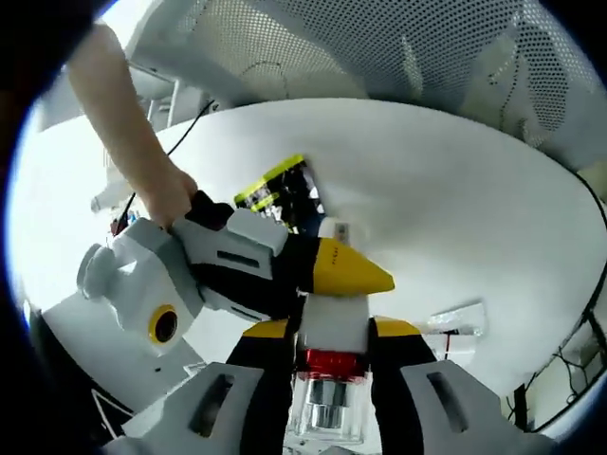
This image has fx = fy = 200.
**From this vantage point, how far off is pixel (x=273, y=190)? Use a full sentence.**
The camera's distance to pixel (x=273, y=190) comes out to 21.4 centimetres.

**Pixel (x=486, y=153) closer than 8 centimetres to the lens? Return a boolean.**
False

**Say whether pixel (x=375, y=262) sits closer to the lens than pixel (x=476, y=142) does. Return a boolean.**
False

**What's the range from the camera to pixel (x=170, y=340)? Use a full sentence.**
Pixel (x=170, y=340) is at a depth of 8.5 centimetres.

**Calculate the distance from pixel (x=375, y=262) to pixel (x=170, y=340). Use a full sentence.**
The estimated distance from pixel (x=170, y=340) to pixel (x=375, y=262) is 18.6 centimetres.

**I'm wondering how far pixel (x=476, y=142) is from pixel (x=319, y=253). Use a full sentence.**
The estimated distance from pixel (x=476, y=142) to pixel (x=319, y=253) is 15.2 centimetres.

